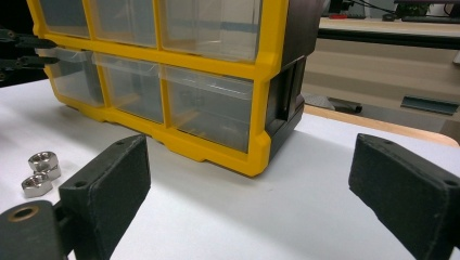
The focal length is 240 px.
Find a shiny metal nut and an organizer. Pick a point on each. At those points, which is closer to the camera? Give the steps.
Shiny metal nut: pixel (37, 185), depth ~ 21.7 cm
Organizer: pixel (179, 68), depth ~ 24.5 cm
Comparison: 21.7 < 24.5
Closer: shiny metal nut
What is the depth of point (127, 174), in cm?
7.9
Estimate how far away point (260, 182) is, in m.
0.249
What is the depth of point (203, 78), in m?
0.230
